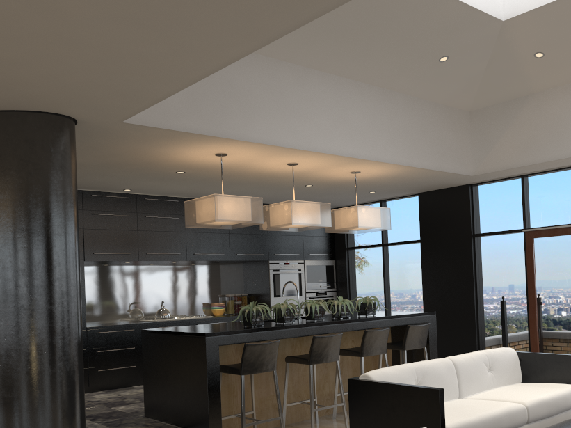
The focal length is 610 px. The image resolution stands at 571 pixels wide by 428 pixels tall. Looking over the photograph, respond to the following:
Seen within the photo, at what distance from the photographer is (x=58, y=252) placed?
14.6ft

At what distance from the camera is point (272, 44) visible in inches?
225

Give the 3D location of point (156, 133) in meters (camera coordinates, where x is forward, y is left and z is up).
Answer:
(5.24, 1.07, 0.65)

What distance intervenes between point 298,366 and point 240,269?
3761mm

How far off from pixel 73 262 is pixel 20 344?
0.67m

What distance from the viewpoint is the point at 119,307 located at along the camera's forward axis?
8.59 meters

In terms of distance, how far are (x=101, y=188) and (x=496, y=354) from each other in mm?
5066

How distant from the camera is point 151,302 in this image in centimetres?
891

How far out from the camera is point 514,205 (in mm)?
7965

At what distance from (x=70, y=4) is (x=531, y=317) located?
21.5 feet

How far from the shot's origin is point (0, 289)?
432 cm

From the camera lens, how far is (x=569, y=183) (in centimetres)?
742

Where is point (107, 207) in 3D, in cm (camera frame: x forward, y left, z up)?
(796, 226, 8)

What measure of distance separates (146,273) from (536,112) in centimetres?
560

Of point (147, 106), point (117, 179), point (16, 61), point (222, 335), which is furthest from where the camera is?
point (117, 179)

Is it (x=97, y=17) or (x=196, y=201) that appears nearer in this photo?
(x=97, y=17)

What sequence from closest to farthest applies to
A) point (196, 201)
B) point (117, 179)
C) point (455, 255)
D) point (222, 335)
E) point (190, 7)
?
1. point (190, 7)
2. point (222, 335)
3. point (196, 201)
4. point (117, 179)
5. point (455, 255)

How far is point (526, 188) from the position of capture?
7845mm

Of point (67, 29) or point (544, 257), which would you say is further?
point (544, 257)

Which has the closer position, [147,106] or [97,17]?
[97,17]

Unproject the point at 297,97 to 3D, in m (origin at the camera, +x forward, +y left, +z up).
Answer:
(6.04, -0.12, 1.10)

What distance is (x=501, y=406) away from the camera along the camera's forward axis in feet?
13.7

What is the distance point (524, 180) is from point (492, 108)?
1027 millimetres
